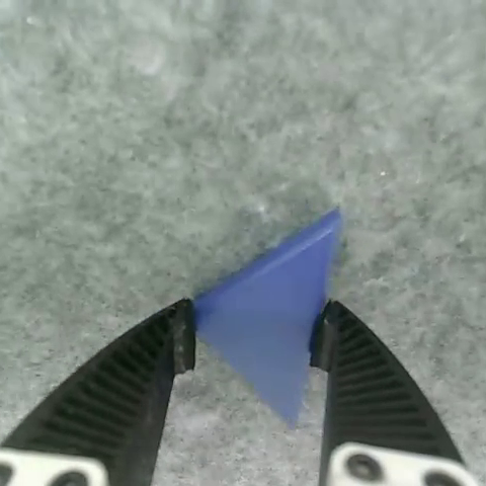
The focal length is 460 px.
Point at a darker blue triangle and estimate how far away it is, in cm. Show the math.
Pixel: (267, 305)
Endpoints: (206, 291), (316, 318)
Size in pixels = √((316 − 206)² + (318 − 291)²) = 113 px
Real size ≈ 3.1 cm
Depth = focal length × real size / size in pixels = 460 × 3.1 / 113 = 12.6 cm
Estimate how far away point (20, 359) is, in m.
0.139
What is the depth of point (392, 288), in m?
0.129
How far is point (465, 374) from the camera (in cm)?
14.2
